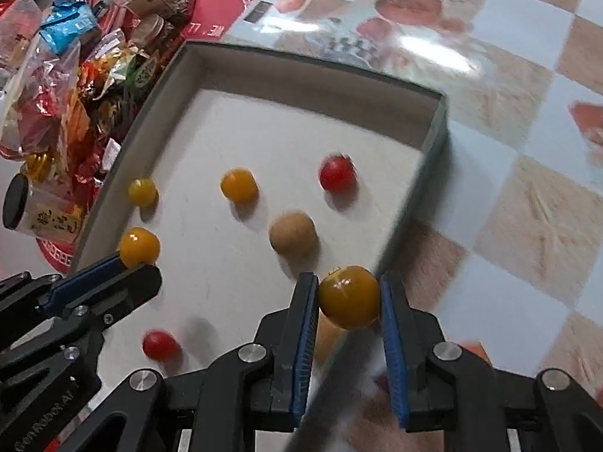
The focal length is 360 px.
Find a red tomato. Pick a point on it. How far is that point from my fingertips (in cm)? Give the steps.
Where the fingertips would meet: pixel (349, 292), depth ≈ 12.9 cm
Red tomato: pixel (337, 172), depth ≈ 19.7 cm
Forward = object depth − fingertip depth = 19.7 − 12.9 = 6.8 cm
Right of the fingertips ≈ -0.6 cm
Down from the fingertips ≈ -4.8 cm
Total distance = √(forward² + right² + down²) = √(6.8² + (-0.6)² + (-4.8)²) = 8.3 cm
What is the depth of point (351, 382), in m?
0.18
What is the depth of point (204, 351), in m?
0.20
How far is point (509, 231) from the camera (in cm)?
17.9
